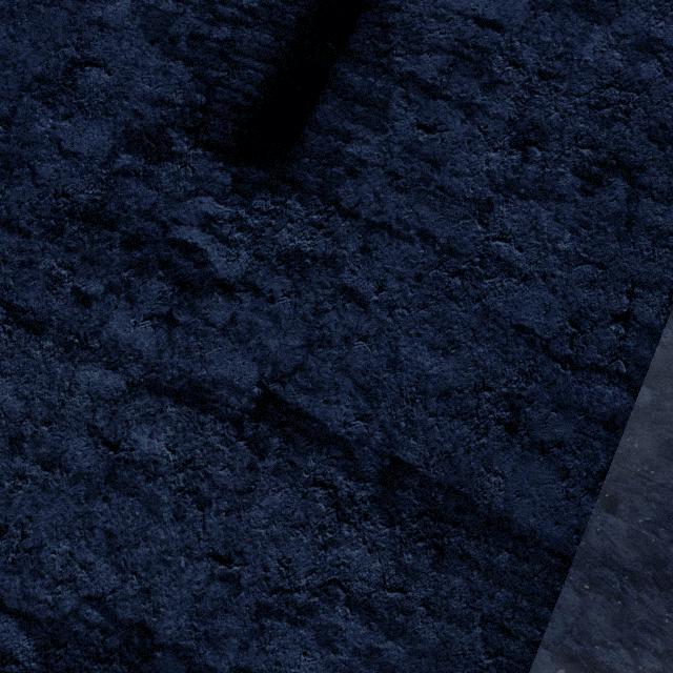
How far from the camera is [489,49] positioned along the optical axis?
1343 mm

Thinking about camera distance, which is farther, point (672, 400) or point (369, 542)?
point (672, 400)

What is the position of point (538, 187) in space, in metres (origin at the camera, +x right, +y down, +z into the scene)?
(0.77, -0.57, 1.29)

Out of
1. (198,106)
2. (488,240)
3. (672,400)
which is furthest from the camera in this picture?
(672,400)

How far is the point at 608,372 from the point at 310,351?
1081 millimetres

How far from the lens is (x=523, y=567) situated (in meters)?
1.17

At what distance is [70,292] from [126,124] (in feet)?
2.34

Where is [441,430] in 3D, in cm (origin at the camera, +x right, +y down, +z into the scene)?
(38, 34, 121)

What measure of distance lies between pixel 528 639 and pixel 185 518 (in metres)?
1.25

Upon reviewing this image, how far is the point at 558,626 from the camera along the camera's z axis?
10.8ft

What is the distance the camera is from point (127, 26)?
1397mm

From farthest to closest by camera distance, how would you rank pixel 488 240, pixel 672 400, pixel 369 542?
pixel 672 400
pixel 488 240
pixel 369 542

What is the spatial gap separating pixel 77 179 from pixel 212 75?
27.1 inches

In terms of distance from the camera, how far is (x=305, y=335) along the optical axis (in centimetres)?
126

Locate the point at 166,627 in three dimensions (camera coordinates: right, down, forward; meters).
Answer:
(-0.60, 1.02, 1.18)

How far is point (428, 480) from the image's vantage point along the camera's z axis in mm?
1200

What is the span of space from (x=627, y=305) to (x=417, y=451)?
94cm

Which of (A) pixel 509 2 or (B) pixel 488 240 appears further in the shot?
(A) pixel 509 2

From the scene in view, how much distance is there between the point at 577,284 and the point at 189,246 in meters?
1.47

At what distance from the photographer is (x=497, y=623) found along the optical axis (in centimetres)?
115

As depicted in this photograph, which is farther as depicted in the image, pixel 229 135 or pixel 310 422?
pixel 229 135

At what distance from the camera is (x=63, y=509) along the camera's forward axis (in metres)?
1.23

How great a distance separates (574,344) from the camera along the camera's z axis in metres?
1.23
